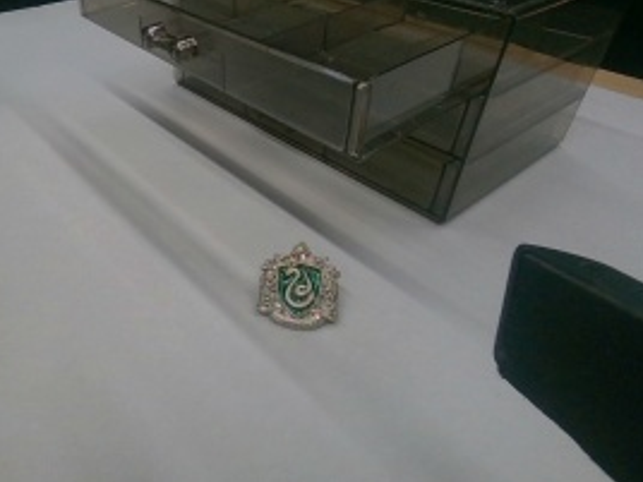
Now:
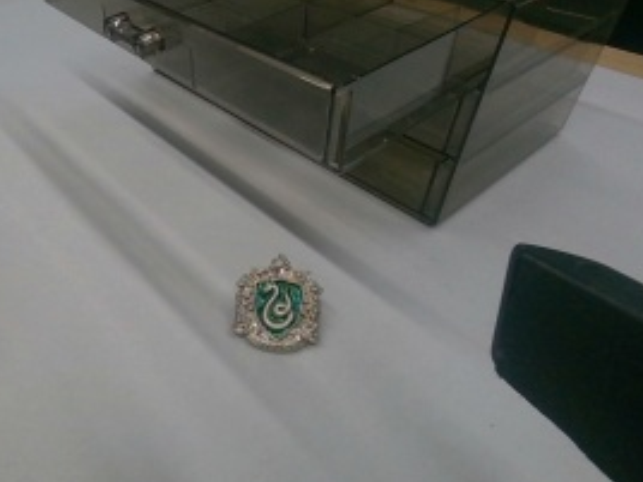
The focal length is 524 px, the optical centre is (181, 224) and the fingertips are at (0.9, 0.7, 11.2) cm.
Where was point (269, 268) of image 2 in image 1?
[291, 254]
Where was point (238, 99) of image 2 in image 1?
[263, 101]
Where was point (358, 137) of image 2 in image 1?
[375, 132]
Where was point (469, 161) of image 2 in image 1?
[474, 162]
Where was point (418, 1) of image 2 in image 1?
[425, 23]
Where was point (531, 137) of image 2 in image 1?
[533, 147]
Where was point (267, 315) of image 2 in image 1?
[289, 295]
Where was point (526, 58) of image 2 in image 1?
[527, 69]
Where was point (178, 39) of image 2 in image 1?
[211, 46]
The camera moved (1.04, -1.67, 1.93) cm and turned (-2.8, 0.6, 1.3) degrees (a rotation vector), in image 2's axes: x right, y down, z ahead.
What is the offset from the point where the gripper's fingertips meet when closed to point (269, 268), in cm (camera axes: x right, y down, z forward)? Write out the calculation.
Match in image 1: (291, 254)
Lens distortion: small
Corrected for the turn = (291, 254) rotated by (2.8, -0.6, -1.3) degrees = (285, 226)
Shift in y = 226 - 268 = -42 px
Pixels from centre = 226 - 224 = 2 px
Depth = (focal length · move down - pixels from centre · move ahead) / shift = (524 · (-1.67) - 2 · 1.93) / (-42) = (-875.08 - 3.86) / (-42) = -878.94 / (-42) = 20.9 cm
Right of the camera = (x - centre x) · depth / focal length = (269 - 181) · 20.9 / 524 = 3.5 cm
Down from the camera = (y - centre y) · depth / focal length = (268 - 224) · 20.9 / 524 = 1.8 cm
Offset = (right, down, depth) - fingertips = (3.5, 1.8, 20.9) - (0.9, 0.7, 11.2) = (2.6, 1.1, 9.7) cm
If I closed now, would that point be between the fingertips? no
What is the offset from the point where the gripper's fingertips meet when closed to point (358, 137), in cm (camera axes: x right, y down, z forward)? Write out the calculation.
Match in image 1: (375, 132)
Lens distortion: small
Corrected for the turn = (375, 132) rotated by (2.8, -0.6, -1.3) degrees = (368, 101)
Shift in y = 101 - 137 = -36 px
Pixels from centre = 101 - 224 = -123 px
Depth = (focal length · move down - pixels from centre · move ahead) / shift = (524 · (-1.67) - (-123) · 1.93) / (-36) = (-875.08 - (-237.39)) / (-36) = -637.69 / (-36) = 17.7 cm
Right of the camera = (x - centre x) · depth / focal length = (358 - 181) · 17.7 / 524 = 6.0 cm
Down from the camera = (y - centre y) · depth / focal length = (137 - 224) · 17.7 / 524 = -2.9 cm
Offset = (right, down, depth) - fingertips = (6.0, -2.9, 17.7) - (0.9, 0.7, 11.2) = (5.1, -3.6, 6.5) cm
If I closed now, would that point be between the fingertips? no
